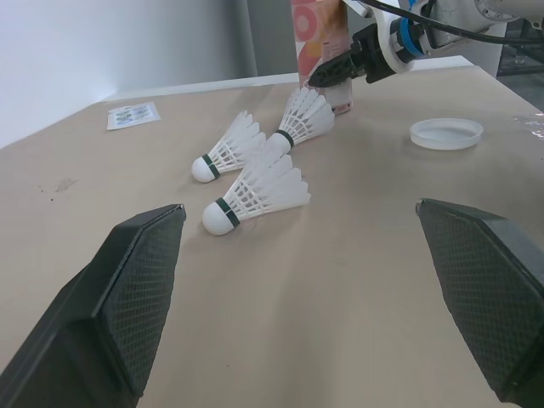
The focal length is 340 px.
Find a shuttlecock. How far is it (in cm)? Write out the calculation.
Pixel: (242, 139)
Opposite edges: (202, 181), (258, 123)
Span in the image = √((258 - 202)² + (181 - 123)²) = 81 px
True span ≈ 8.4 cm
Depth = focal length · true span / span in the image = 340 · 8.4 / 81 = 35.3 cm
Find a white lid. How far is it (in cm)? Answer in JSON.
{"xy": [435, 133], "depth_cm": 35.5}
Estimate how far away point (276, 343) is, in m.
0.17
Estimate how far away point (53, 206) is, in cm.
33.5
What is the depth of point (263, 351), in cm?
16.7
